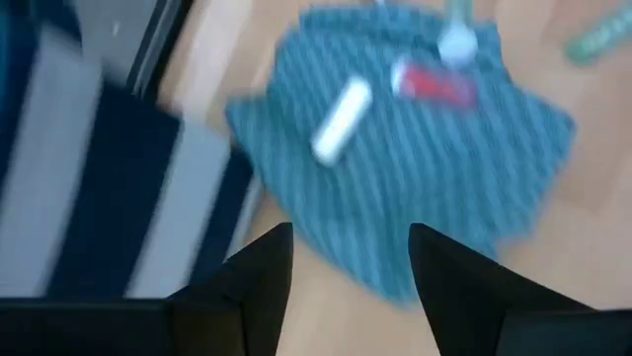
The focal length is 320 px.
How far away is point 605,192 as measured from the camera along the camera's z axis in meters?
0.277

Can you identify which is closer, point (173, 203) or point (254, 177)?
point (173, 203)

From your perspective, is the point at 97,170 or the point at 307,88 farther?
the point at 307,88

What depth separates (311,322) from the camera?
0.347 metres

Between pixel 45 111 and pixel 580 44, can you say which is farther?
pixel 580 44

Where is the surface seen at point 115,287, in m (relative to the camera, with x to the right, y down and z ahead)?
(-0.120, 0.063, 0.187)

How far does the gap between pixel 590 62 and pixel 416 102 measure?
0.542ft

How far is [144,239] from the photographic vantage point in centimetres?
19.6

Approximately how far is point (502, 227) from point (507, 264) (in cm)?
9.0

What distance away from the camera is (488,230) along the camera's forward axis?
233 mm

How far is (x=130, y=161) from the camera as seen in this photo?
6.48 inches

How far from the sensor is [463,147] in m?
0.263

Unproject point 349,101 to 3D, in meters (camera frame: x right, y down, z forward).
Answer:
(0.029, -0.077, 0.308)

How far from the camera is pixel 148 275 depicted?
0.212 meters

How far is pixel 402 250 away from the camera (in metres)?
0.279

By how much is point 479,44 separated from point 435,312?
25.6 centimetres

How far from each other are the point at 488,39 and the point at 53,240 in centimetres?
32.2

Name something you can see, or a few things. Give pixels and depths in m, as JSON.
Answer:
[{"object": "white tube", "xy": [341, 121], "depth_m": 0.306}, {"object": "cloth", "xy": [415, 168], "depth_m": 0.293}]
